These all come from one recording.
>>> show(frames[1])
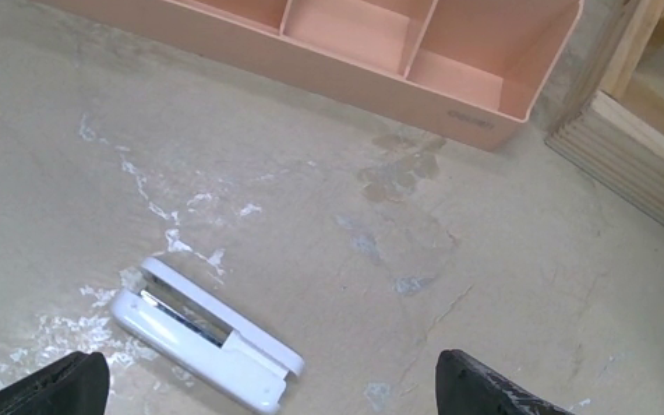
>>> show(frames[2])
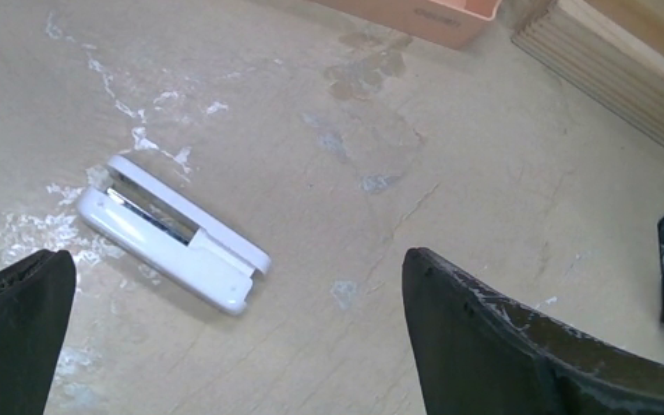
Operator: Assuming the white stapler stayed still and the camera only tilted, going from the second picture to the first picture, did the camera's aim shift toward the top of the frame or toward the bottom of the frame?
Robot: Toward the top of the frame
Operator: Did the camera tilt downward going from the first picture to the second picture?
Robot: Yes
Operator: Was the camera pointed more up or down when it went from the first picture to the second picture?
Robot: Down
